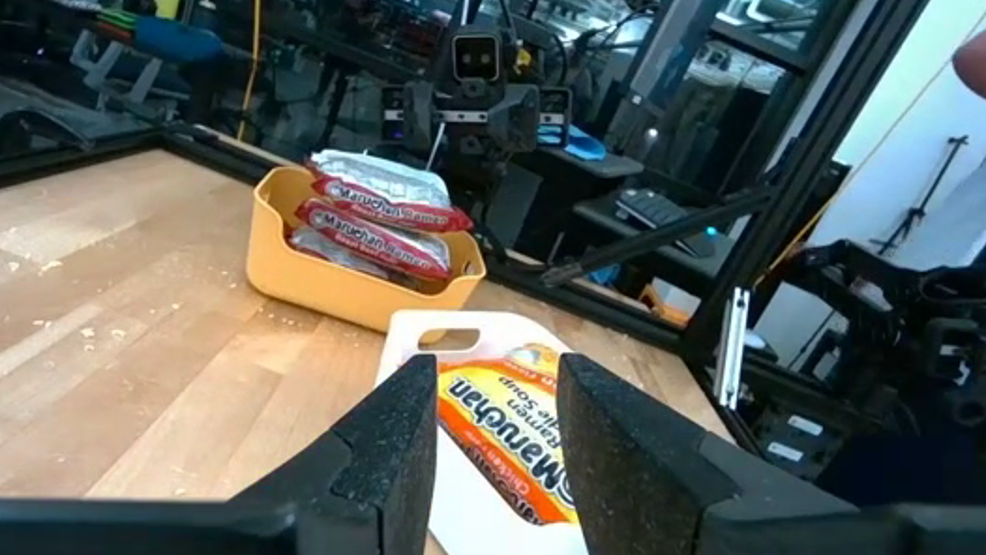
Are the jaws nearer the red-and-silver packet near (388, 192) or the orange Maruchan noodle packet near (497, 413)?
the orange Maruchan noodle packet

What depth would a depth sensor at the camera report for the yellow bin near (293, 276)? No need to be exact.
49 cm

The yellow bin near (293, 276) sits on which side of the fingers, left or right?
left

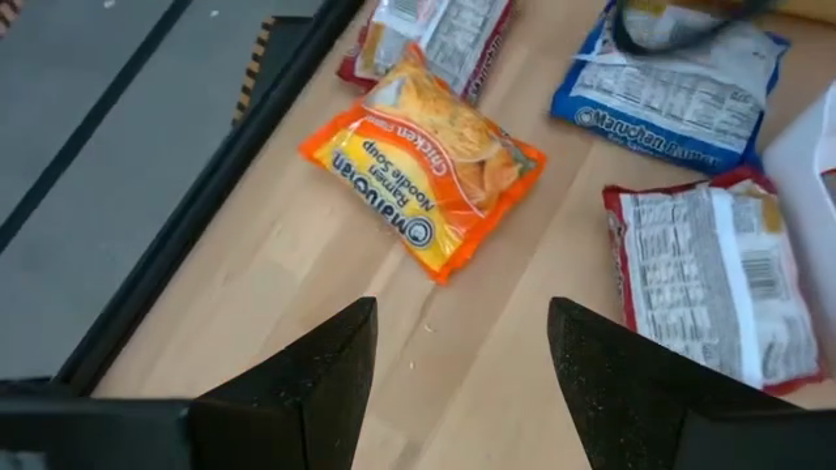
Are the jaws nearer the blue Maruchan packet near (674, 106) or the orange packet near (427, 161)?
the orange packet

